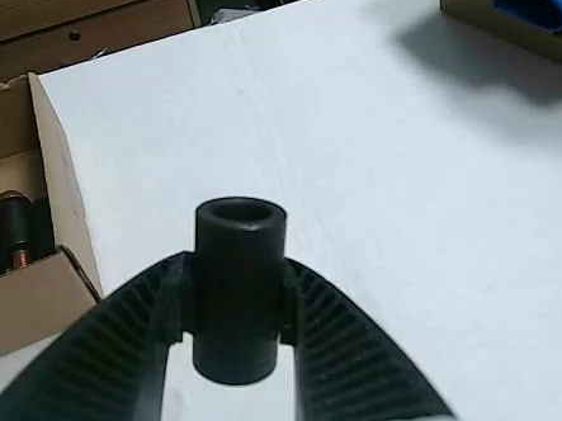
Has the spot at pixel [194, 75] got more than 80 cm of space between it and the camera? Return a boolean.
false
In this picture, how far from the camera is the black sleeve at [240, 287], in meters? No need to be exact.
around 0.13 m
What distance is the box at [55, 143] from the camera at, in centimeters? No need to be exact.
around 29 cm
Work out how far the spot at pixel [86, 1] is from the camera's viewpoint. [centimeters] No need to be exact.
around 98 cm
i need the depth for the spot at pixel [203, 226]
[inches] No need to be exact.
around 5 in
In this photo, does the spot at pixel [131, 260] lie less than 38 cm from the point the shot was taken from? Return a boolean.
true
